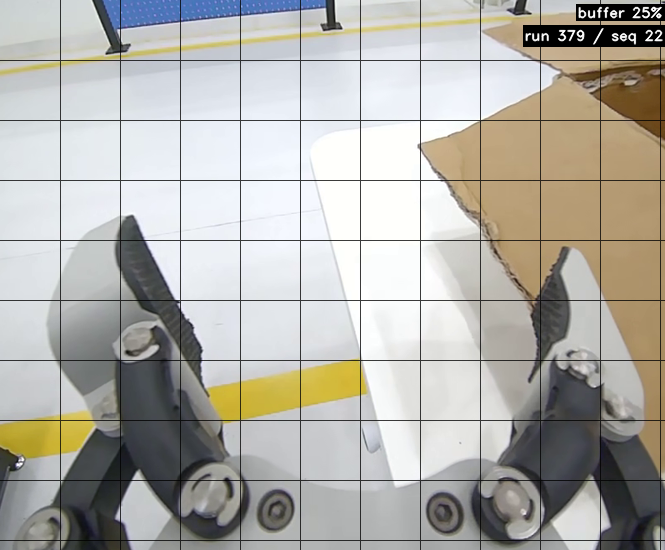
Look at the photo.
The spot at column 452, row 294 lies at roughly 0.34 m from the camera.
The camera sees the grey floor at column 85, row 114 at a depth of 1.94 m.
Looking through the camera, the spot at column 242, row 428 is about 0.98 m away.
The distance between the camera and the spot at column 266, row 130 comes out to 1.79 m.
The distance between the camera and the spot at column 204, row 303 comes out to 1.21 m.
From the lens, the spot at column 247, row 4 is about 2.43 m away.
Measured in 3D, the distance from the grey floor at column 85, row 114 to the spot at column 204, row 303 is 1.43 m.
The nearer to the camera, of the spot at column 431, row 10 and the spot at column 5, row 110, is the spot at column 5, row 110.
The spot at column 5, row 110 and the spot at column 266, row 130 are 1.45 m apart.
